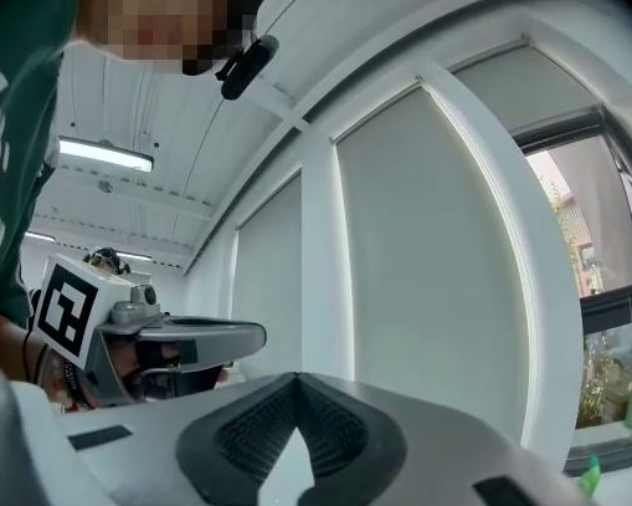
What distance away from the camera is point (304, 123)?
137.5cm

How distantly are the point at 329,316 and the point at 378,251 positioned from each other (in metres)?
0.408

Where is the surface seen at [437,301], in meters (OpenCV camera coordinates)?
(0.496, 0.184, 0.678)

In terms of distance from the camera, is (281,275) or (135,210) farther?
(135,210)

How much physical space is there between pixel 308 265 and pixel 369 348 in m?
0.539

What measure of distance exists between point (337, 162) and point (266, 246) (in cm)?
96.8

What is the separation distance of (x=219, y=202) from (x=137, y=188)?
3.622 feet

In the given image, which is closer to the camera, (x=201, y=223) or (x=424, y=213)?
(x=424, y=213)

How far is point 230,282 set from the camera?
2.097 m

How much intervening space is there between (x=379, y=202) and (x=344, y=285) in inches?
19.57

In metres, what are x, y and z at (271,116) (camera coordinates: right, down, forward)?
(-0.367, -1.209, 1.452)

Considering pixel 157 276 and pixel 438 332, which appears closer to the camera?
pixel 438 332

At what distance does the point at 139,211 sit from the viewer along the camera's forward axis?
219.6cm

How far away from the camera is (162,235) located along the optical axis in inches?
113.39

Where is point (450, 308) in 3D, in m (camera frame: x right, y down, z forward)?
(0.529, 0.205, 0.635)

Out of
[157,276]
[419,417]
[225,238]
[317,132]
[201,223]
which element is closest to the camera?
[419,417]

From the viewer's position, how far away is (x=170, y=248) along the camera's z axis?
3.166m

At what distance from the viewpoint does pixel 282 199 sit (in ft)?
5.786

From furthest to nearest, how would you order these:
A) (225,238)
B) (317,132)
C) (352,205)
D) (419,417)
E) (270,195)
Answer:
(225,238) → (270,195) → (317,132) → (352,205) → (419,417)

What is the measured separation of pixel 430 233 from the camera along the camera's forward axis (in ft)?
2.542

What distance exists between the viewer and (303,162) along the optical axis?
1371 millimetres

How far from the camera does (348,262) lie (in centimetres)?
105.0

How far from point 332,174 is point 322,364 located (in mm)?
1153
